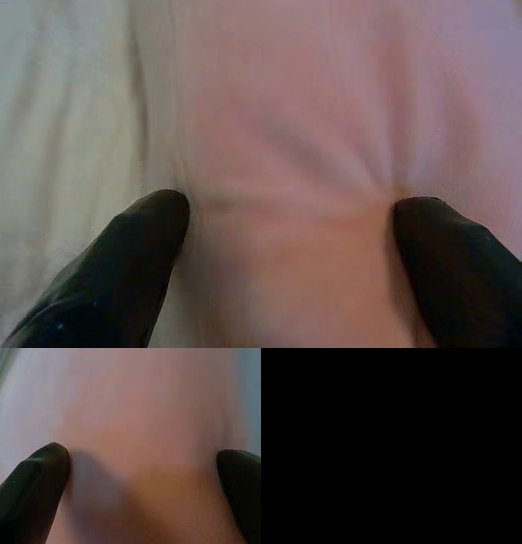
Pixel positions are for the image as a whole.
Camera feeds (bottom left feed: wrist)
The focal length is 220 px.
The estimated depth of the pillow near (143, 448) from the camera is 10 cm.
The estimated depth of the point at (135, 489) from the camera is 9 cm.
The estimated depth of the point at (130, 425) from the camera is 10 cm.
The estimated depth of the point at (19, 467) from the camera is 7 cm.
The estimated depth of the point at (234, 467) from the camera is 9 cm.
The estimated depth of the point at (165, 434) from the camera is 10 cm.
